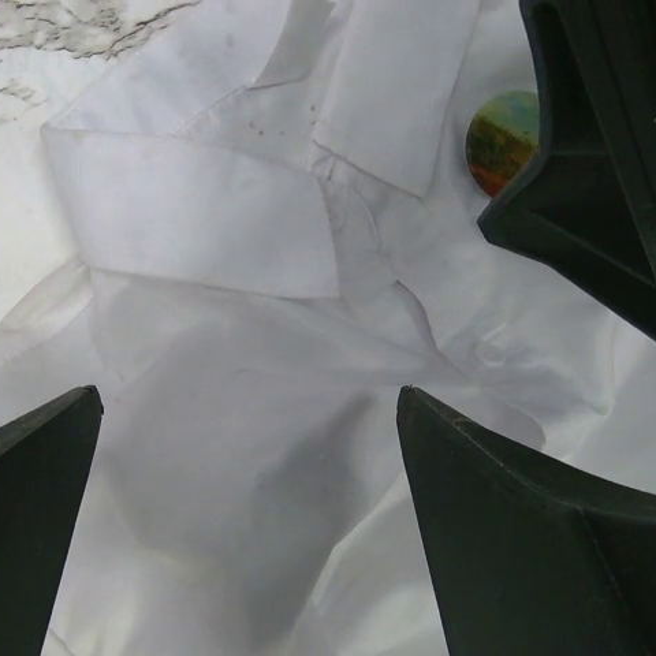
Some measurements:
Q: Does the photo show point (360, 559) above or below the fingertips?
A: Below
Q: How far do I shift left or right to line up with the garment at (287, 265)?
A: Right by 1.3 cm
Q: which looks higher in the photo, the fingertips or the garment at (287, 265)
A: The garment at (287, 265)
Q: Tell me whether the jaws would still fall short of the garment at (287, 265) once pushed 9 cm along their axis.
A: No
